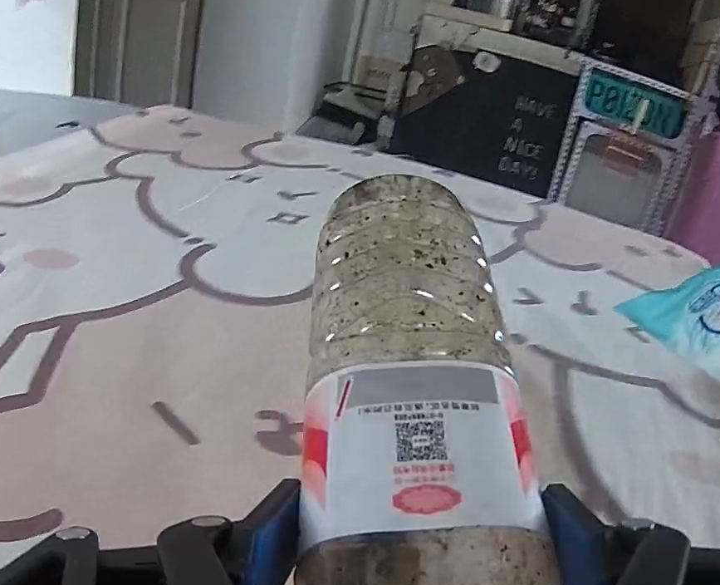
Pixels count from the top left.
Question: what is distance between the plastic bottle at (414,401) and the worktop at (12,326)
Options: 466 millimetres | 304 millimetres | 713 millimetres
Answer: 304 millimetres

Question: how far away is the spot at pixel (652,250) from the camera in this shot
Options: 611 millimetres | 198 millimetres | 348 millimetres
Answer: 611 millimetres

Question: Please tell me the depth of the worktop at (12,326) as seen from the camera.
Options: 670 millimetres | 336 millimetres
Answer: 336 millimetres

Question: how far away is the spot at pixel (340,132) from the spot at pixel (635,80)
Options: 612 millimetres | 4109 millimetres | 1154 millimetres | 2178 millimetres
Answer: 1154 millimetres

Question: i need the depth for the spot at pixel (147,408)
Options: 298 millimetres | 93 millimetres | 166 millimetres
Answer: 298 millimetres

Question: Which object lies further away from the lens, the plastic bottle at (414,401) or the spot at pixel (546,224)?
Options: the spot at pixel (546,224) | the plastic bottle at (414,401)
Answer: the spot at pixel (546,224)

